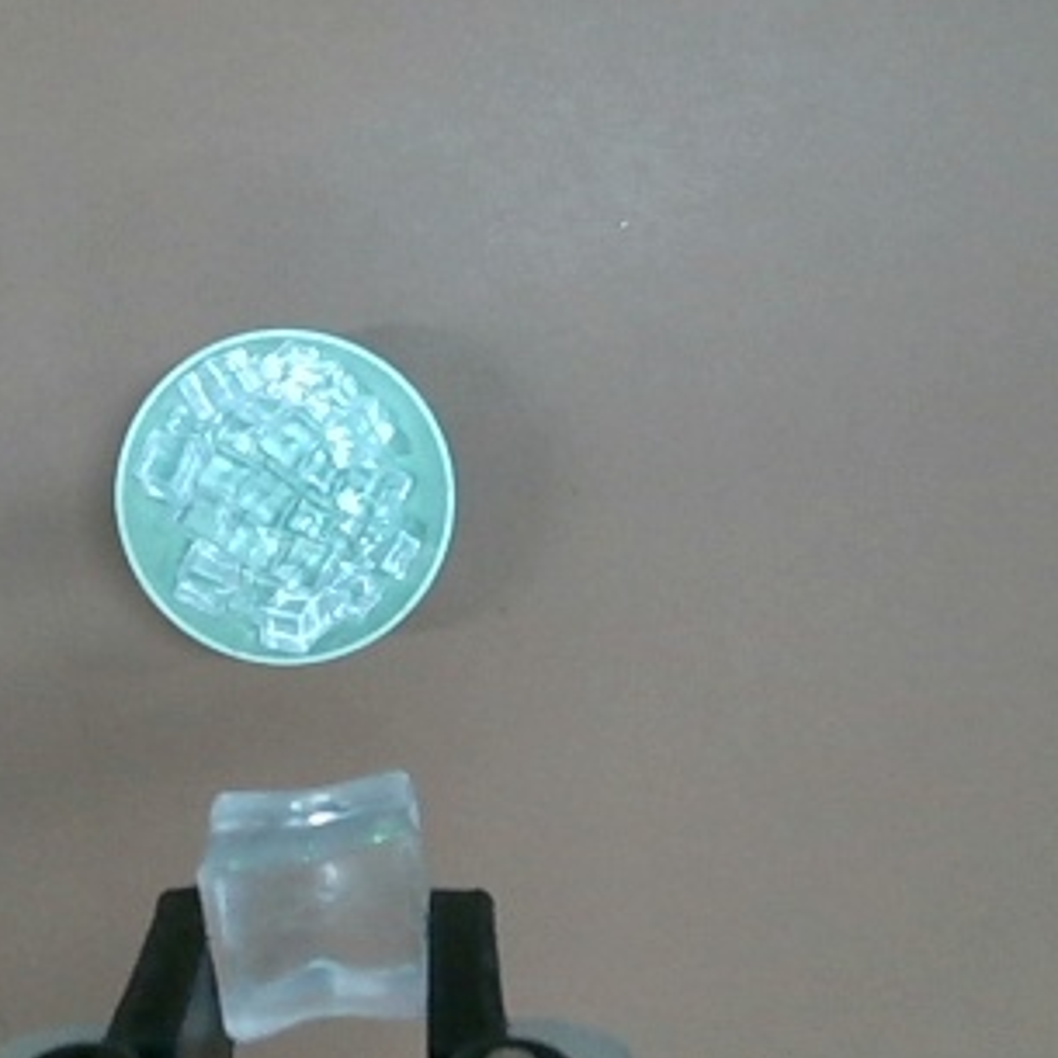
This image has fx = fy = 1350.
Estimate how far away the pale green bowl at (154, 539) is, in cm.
54.2
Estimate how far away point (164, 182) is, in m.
0.568
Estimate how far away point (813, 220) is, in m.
0.574
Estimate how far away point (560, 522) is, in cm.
58.8
